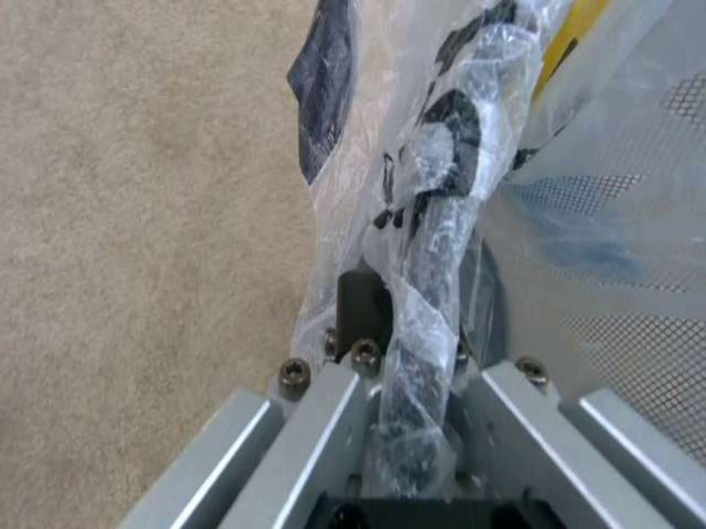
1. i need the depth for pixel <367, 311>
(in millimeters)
It's 124 mm away.
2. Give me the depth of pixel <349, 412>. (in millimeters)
It's roughly 87 mm from the lens.
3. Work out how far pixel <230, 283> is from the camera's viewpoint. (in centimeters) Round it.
I'd say 42 cm.
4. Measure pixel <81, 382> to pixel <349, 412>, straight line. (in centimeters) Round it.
43 cm or so.
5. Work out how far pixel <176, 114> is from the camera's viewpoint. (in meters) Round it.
It's about 0.45 m away.
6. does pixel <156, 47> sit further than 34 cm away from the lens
yep
